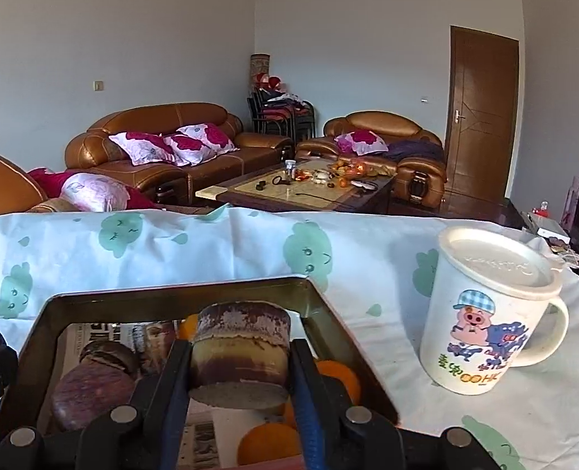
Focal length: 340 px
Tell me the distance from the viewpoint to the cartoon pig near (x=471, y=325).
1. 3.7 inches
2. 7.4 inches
2
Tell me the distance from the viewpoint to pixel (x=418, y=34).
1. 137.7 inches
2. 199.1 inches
1
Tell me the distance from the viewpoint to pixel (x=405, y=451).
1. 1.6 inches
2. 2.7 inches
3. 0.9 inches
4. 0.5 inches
2
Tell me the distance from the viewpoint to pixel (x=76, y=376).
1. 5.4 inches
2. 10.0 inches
1
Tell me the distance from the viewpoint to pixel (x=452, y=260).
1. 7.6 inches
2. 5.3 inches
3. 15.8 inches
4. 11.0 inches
1
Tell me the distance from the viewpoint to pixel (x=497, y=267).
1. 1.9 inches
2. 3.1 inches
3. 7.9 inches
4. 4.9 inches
3
